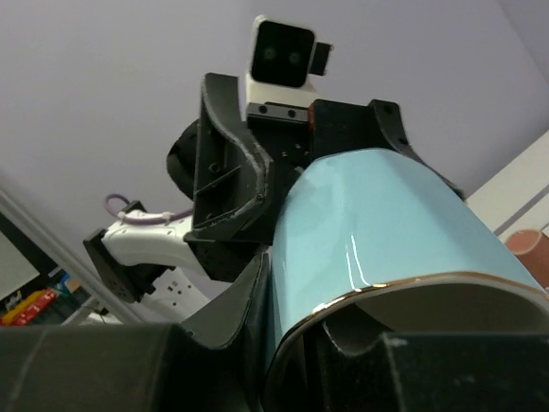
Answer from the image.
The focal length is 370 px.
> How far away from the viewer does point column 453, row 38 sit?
About 0.742 m.
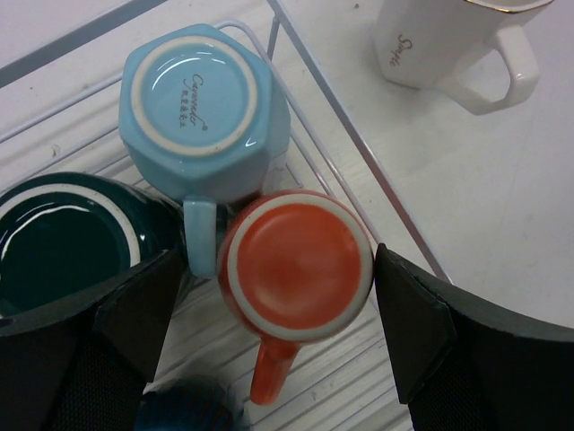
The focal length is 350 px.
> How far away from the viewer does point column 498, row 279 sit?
About 0.261 m.
